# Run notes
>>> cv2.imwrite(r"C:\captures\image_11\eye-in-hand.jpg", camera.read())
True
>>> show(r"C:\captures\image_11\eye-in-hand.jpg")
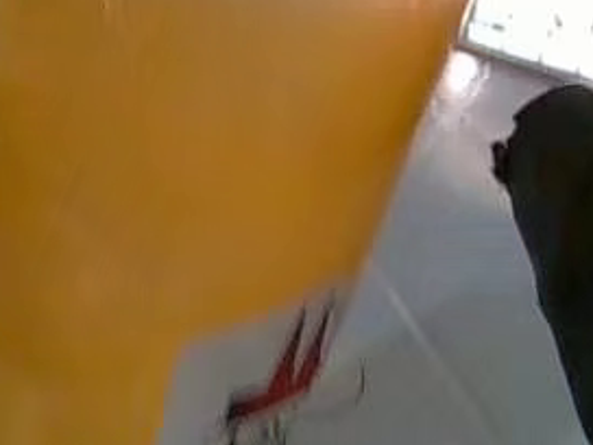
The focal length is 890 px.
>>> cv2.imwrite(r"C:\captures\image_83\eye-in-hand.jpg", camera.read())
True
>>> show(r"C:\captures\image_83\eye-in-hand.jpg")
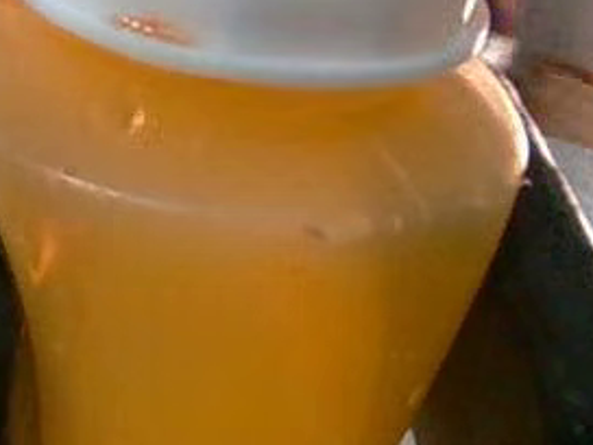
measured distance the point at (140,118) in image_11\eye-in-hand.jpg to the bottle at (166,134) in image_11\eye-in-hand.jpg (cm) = 0.3
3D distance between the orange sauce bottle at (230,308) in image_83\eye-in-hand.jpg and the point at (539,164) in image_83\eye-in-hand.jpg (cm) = 2.8
